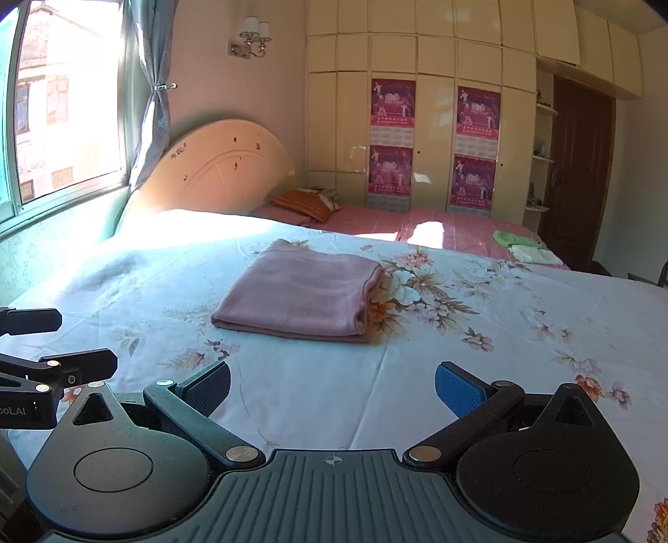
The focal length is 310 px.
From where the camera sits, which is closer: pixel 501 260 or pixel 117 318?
pixel 117 318

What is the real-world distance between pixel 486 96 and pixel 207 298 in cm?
267.6

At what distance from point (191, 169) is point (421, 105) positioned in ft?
6.433

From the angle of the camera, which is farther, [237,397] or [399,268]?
[399,268]

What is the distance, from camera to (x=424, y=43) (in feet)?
6.336

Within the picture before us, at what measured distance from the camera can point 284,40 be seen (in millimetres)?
1858

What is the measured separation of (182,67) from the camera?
1117mm

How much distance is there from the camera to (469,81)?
2001mm

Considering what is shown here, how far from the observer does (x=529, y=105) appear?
6.346ft

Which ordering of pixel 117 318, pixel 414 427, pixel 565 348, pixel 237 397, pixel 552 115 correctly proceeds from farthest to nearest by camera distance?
pixel 552 115, pixel 117 318, pixel 565 348, pixel 237 397, pixel 414 427

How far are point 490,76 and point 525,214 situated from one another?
53.67 inches

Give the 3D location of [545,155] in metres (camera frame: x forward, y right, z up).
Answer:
(2.342, 2.087, 1.319)

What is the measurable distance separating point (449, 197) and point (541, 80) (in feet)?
5.563

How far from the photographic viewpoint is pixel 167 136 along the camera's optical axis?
3.516ft

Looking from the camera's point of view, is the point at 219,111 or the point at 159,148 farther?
the point at 219,111

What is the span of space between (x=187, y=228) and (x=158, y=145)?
55.0 centimetres

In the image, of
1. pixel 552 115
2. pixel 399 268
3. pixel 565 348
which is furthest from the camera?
pixel 552 115

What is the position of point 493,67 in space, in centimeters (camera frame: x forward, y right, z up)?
(186.8, 133.4, 185.6)

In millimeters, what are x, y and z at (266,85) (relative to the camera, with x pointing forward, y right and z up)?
(1846, -483, 1457)

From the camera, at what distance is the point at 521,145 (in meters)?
2.136

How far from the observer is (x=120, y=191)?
3.310 ft

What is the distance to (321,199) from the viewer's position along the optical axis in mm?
2109

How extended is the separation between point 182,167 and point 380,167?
1824 millimetres
